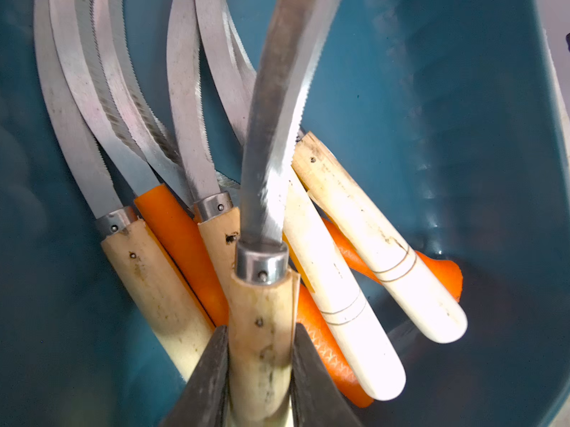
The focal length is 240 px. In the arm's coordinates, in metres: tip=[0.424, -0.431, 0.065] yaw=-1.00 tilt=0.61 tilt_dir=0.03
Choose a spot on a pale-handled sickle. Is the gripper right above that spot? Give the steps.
Pale-handled sickle: pixel (261, 318)
Spot straight below the gripper: (256, 339)
Gap right in the picture ≈ -0.010 m (measured parallel to the ground, though from here the point appears right of the landing spot)
Gap up in the picture ≈ 0.020 m
Picture right, in the arm's axes = (cos(yaw), sin(yaw)) = (cos(-1.00), sin(-1.00)) = (0.540, -0.841)
Picture up, in the arm's axes = (-sin(yaw), cos(yaw)) = (0.841, 0.540)
Move = gap right * picture right + gap up * picture up = -0.010 * (0.540, -0.841) + 0.020 * (0.841, 0.540) = (0.011, 0.019) m
Goal = tip + move = (0.424, -0.431) + (0.011, 0.019) = (0.435, -0.412) m
Distance to move = sqrt(0.011^2 + 0.019^2) = 0.022 m
Lined up (within 0.02 m)? 0.022 >= 0.02, so no
